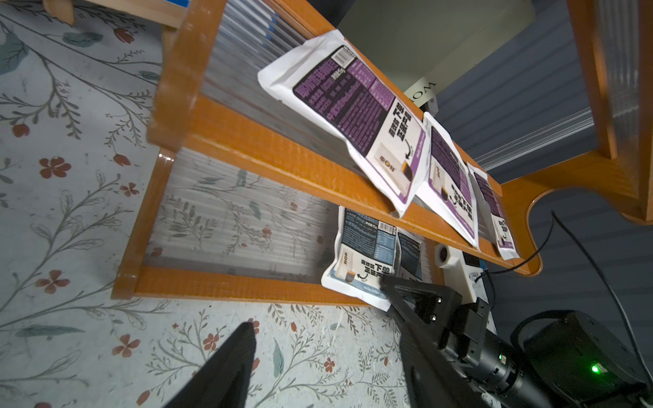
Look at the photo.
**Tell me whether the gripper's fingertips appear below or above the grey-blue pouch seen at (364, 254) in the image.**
below

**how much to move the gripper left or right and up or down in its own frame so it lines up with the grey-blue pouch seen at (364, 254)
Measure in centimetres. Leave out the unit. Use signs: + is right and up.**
+5.0, -10.1

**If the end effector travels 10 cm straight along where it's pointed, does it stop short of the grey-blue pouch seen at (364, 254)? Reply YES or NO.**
YES

